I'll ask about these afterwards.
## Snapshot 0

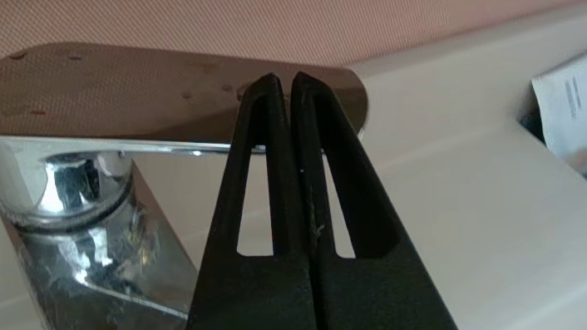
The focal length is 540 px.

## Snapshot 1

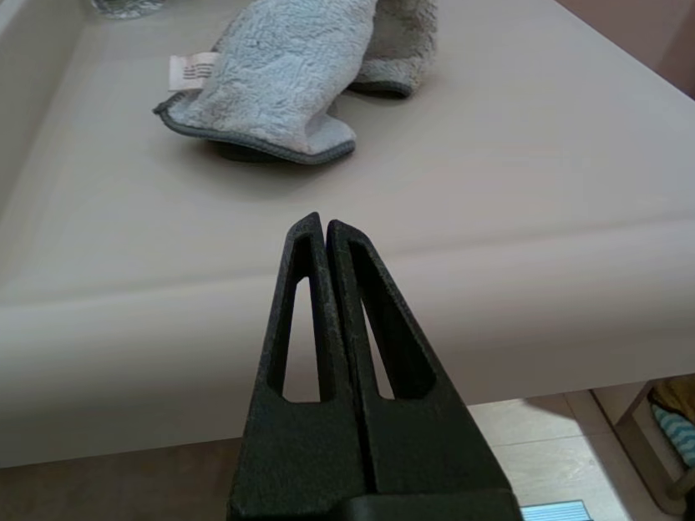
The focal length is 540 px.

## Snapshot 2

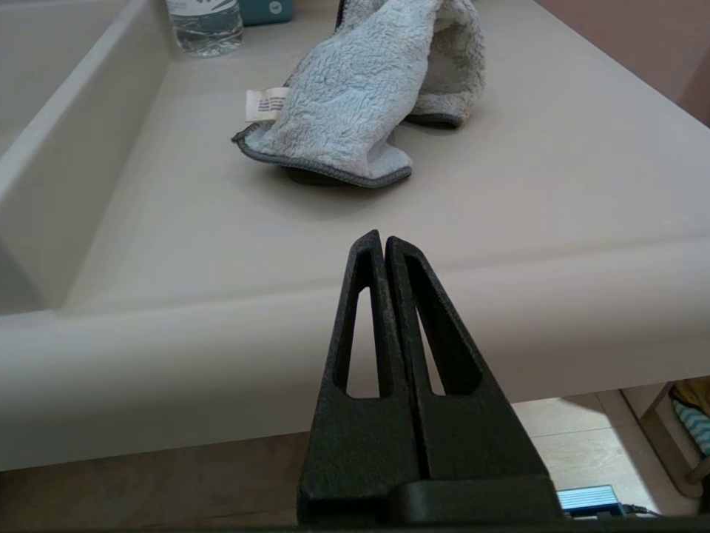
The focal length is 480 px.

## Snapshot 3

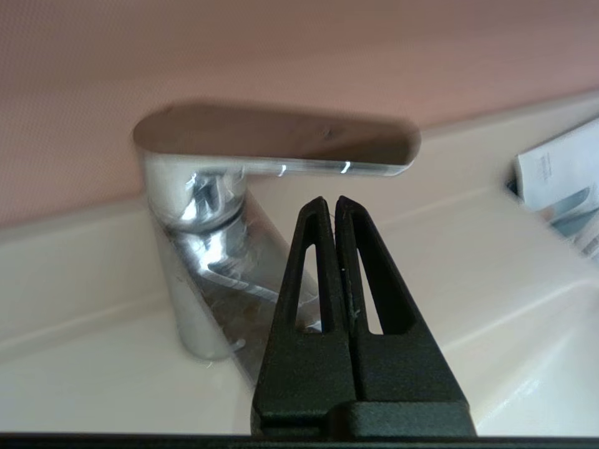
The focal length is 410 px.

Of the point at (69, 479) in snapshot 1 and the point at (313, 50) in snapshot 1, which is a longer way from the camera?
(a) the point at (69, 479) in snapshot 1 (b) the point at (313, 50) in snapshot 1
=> a
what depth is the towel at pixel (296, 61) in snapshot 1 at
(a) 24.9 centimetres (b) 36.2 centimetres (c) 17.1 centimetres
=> a
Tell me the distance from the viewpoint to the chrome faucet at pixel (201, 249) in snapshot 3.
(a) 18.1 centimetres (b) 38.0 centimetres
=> a
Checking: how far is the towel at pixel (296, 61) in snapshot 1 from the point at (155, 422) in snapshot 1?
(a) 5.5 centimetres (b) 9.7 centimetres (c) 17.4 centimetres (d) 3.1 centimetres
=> c
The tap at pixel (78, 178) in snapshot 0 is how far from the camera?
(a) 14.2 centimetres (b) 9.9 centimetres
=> a
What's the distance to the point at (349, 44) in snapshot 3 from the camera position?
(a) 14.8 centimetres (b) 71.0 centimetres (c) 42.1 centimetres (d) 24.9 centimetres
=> d
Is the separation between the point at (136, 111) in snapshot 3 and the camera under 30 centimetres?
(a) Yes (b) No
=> a
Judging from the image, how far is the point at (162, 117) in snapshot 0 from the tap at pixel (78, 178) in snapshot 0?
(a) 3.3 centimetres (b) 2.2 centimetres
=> a
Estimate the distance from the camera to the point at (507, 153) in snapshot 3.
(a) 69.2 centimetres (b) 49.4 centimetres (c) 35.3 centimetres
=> c
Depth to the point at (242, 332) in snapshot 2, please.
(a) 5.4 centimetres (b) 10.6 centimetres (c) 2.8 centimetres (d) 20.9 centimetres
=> d
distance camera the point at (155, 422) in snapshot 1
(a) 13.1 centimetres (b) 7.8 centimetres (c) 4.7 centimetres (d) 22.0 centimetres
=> d
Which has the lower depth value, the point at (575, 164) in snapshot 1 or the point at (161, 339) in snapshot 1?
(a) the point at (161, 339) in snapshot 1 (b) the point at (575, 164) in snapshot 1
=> a
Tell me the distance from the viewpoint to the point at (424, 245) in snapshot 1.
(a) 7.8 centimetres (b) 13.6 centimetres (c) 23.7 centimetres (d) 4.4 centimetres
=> c
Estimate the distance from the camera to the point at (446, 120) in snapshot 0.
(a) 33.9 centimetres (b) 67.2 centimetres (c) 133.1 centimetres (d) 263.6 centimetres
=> a
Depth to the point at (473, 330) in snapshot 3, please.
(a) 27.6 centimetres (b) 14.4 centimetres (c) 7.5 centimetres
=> a
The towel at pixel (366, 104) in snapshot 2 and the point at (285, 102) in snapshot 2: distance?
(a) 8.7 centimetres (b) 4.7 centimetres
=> b
